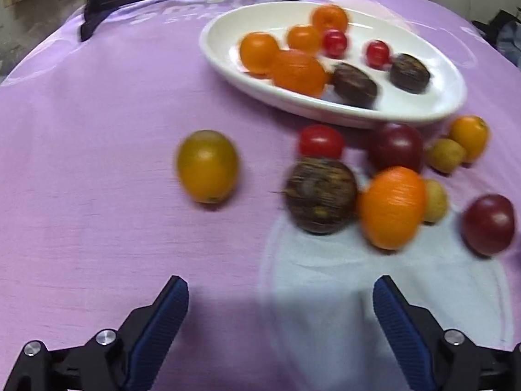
[request] If a laser pointer's dot moved from the yellow-brown round fruit at (206, 156) to the red fruit at (487, 221) on a screen displaying this picture, would it travel right or left?
(a) right
(b) left
[reply] (a) right
[request] Rejecting the object shown lower in the frame, which of the red fruit at (487, 221) or the yellow-brown round fruit at (206, 156) would be chosen?
(a) the yellow-brown round fruit
(b) the red fruit
[reply] (a) the yellow-brown round fruit
[request] Reading this image like a line of English text, which would you reach first, the red fruit at (487, 221) or the yellow-brown round fruit at (206, 156)?
(a) the red fruit
(b) the yellow-brown round fruit
[reply] (b) the yellow-brown round fruit
[request] Would the horizontal pixel coordinate of the centre be larger than that of the white oval plate at (444, 96)?
(a) yes
(b) no
[reply] (b) no
[request] If you swept your gaze across the photo from one side edge to the other, which edge, right or left, should you start from to reach the white oval plate at (444, 96) as late as possible?
(a) left
(b) right
[reply] (a) left
